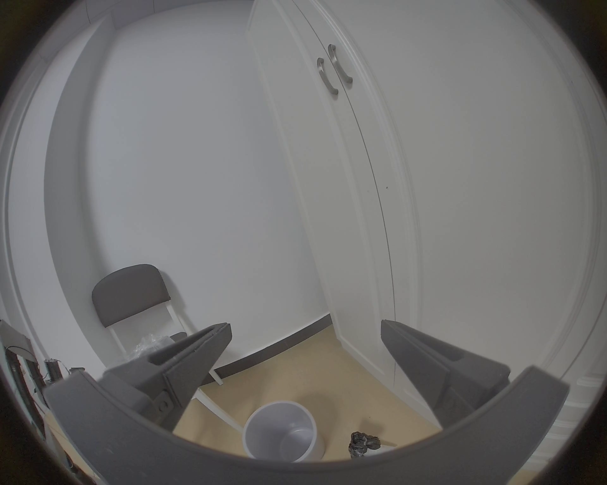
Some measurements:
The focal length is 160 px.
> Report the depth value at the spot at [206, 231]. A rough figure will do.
693 mm
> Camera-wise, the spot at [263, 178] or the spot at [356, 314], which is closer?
the spot at [356, 314]
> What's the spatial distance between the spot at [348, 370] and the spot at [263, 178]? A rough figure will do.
1052 mm
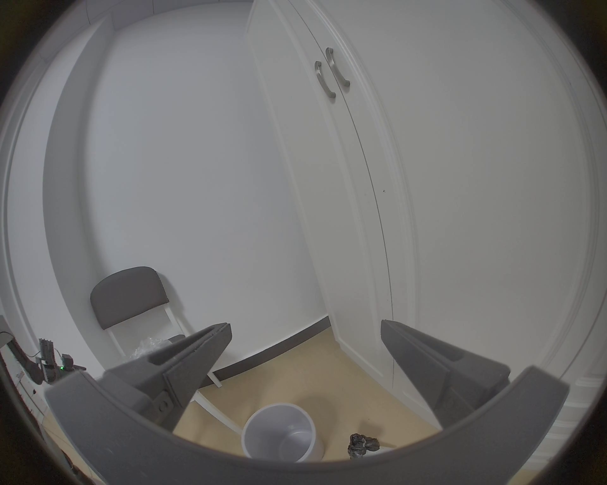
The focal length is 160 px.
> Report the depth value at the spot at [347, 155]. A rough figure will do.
310 mm
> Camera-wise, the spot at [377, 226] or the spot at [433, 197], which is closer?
the spot at [433, 197]
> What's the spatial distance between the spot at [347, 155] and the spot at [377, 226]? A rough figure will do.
161 mm
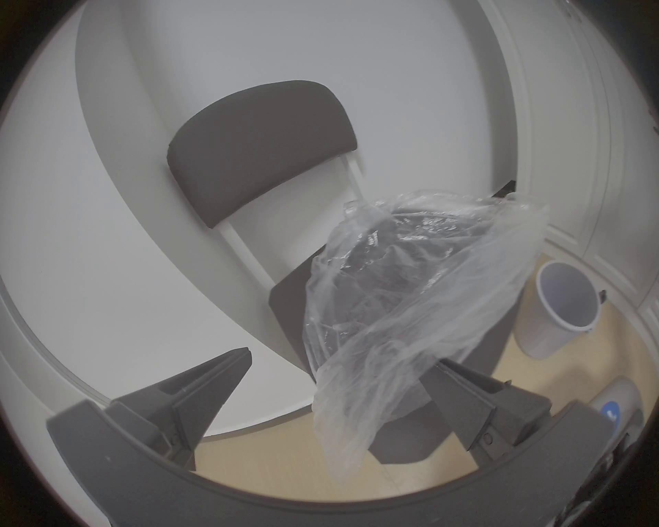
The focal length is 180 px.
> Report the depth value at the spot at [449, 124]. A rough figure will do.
488 mm
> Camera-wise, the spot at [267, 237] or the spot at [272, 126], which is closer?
the spot at [272, 126]
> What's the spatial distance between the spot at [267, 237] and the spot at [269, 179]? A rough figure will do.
198 mm
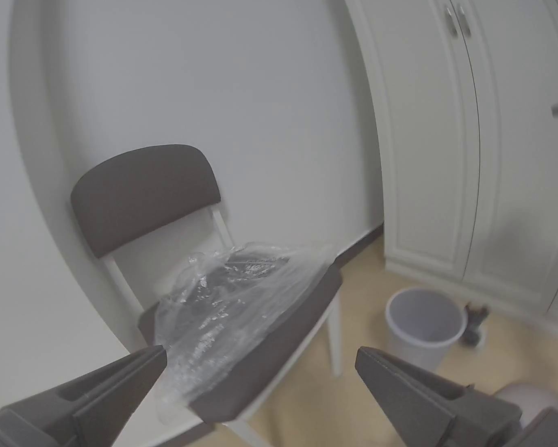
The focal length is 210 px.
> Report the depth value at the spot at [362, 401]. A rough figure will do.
480 mm
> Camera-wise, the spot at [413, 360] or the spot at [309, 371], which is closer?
the spot at [413, 360]
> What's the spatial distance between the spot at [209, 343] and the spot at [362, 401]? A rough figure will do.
556 mm
